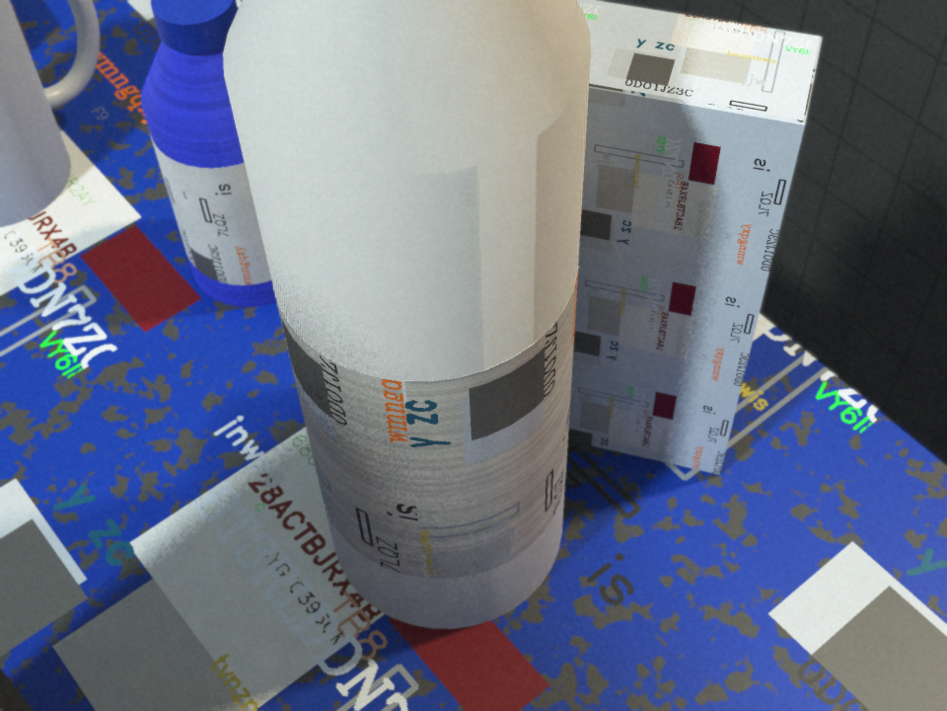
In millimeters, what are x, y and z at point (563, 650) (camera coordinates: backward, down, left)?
(-464, 106, -32)

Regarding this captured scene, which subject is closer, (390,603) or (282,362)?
(390,603)

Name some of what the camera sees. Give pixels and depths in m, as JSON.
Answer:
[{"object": "box", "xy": [679, 222], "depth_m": 0.401}]

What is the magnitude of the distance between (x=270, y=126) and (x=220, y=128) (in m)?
0.200

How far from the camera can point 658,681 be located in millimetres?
456

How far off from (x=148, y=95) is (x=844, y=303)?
562 mm

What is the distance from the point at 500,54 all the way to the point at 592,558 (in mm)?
253

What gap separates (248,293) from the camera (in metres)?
0.555

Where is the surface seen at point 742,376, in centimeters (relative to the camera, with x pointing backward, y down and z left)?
(-45.3, 0.7, -9.4)

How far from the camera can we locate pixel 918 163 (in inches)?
30.33

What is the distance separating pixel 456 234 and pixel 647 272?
0.136 metres

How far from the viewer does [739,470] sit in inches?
19.96

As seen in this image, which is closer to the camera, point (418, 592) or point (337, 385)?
point (337, 385)

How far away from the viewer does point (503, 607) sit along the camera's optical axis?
46.9cm

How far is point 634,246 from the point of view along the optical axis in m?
0.415

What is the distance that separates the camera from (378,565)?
0.443 meters

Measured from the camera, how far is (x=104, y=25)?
67.8 centimetres

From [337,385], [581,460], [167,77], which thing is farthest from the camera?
[581,460]
